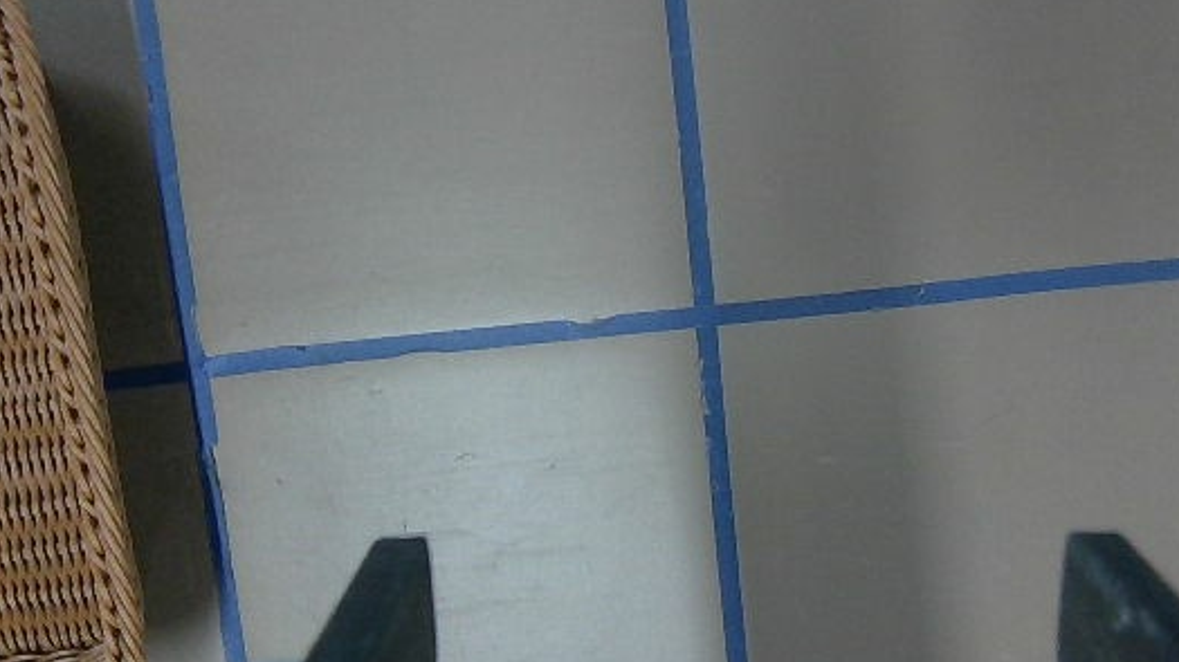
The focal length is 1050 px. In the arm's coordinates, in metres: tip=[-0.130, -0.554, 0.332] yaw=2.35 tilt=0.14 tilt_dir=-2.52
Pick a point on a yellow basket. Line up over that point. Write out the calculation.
Yellow basket: at (34, 568)
Going straight down, the gripper lands at: (697, 342)
Error right in the image ≈ -0.301 m
Error up in the image ≈ -0.097 m
Image right, in the arm's axes = (cos(yaw), sin(yaw)) = (cos(2.35), sin(2.35)) = (-0.703, 0.711)
Image up, in the arm's axes = (-sin(yaw), cos(yaw)) = (-0.711, -0.703)
Move = error right × image right + error up × image up = -0.301 × (-0.703, 0.711) + (-0.097) × (-0.711, -0.703) = (0.281, -0.146) m
New position = tip + move = (-0.130, -0.554) + (0.281, -0.146) = (0.151, -0.700) m
Length of the move = √(0.281² + (-0.146)²) = 0.317 m
Lined up already (within 0.02 m)? 0.317 ≥ 0.02, so no
